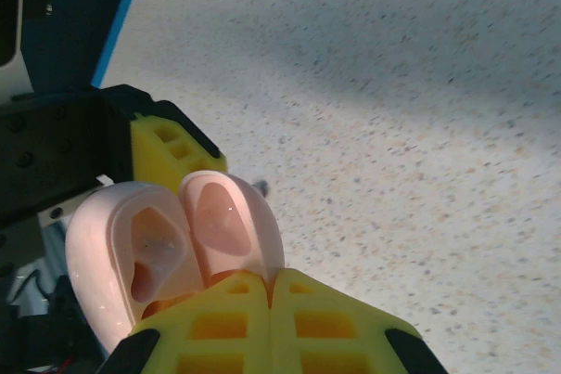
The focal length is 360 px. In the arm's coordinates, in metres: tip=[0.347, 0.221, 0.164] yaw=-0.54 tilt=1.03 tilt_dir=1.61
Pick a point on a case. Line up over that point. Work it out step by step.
Case: pixel (176, 244)
Where the gripper would land: (458, 283)
Offset right in the image ~ -0.015 m
Offset up in the image ~ 0.011 m
Image right, in the arm's axes = (cos(yaw), sin(yaw)) = (cos(-0.54), sin(-0.54)) = (0.858, -0.514)
Image up, in the arm's axes = (-sin(yaw), cos(yaw)) = (0.514, 0.858)
Move = offset right * image right + offset up * image up = -0.015 * (0.858, -0.514) + 0.011 * (0.514, 0.858) = (-0.007, 0.017) m
Goal = tip + move = (0.347, 0.221) + (-0.007, 0.017) = (0.340, 0.238) m
Distance to move = sqrt((-0.007)**2 + 0.017**2) = 0.018 m
Lined up before the move (within 0.02 m)? 0.018 < 0.02, so yes
